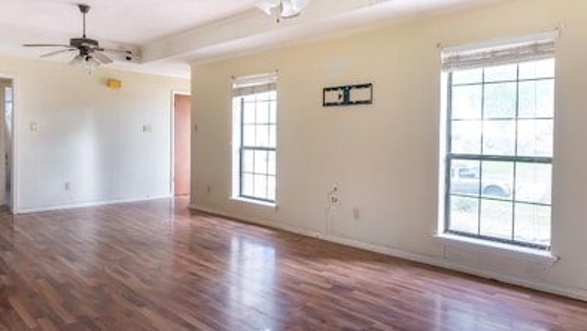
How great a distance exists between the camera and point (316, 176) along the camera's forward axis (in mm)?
5265

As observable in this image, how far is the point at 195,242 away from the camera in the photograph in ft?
16.1

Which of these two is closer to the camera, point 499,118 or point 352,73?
point 499,118

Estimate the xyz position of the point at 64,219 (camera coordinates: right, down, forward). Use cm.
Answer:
(-320, 75, 601)

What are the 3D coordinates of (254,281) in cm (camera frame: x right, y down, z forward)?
(-34, 95, 369)

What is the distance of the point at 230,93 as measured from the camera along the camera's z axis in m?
6.29

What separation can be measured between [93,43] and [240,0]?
1.82 meters

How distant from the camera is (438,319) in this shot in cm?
300

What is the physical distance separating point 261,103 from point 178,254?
2519 millimetres

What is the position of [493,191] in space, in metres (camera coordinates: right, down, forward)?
(1.74, 0.22, 3.97)

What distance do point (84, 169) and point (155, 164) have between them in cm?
131

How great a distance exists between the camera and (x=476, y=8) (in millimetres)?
3854

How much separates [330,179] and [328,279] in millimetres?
1570

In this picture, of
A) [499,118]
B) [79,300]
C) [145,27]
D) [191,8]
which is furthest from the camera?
[145,27]

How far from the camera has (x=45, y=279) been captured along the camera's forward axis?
357 cm

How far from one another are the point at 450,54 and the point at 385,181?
137cm

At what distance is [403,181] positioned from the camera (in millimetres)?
4431

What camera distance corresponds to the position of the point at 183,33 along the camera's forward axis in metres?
5.84

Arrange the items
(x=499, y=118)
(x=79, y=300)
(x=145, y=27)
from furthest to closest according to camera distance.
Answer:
1. (x=145, y=27)
2. (x=499, y=118)
3. (x=79, y=300)

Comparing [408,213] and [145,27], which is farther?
[145,27]

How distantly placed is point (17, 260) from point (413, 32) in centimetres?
437

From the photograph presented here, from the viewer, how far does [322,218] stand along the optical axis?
205 inches

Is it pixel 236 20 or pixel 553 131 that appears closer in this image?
pixel 553 131
